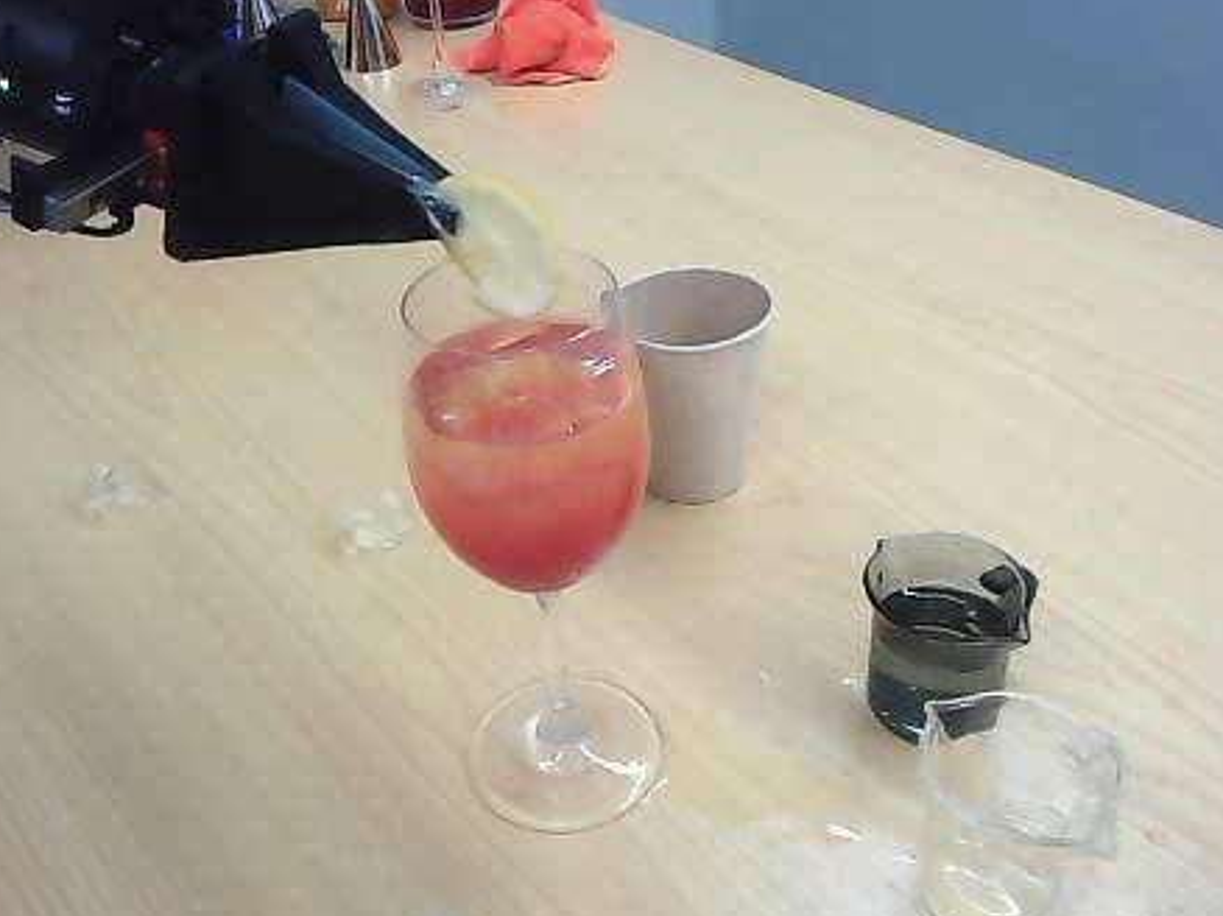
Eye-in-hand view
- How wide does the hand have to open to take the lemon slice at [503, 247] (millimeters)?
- 31 mm
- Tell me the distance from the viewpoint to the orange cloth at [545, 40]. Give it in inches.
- 41.3 in
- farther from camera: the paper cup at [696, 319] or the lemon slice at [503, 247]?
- the paper cup
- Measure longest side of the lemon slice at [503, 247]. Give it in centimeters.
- 4.6 cm
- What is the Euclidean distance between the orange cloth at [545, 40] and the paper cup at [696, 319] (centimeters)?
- 53.3 cm
